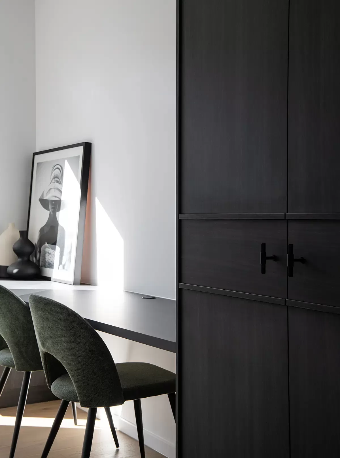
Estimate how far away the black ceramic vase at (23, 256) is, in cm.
358.6
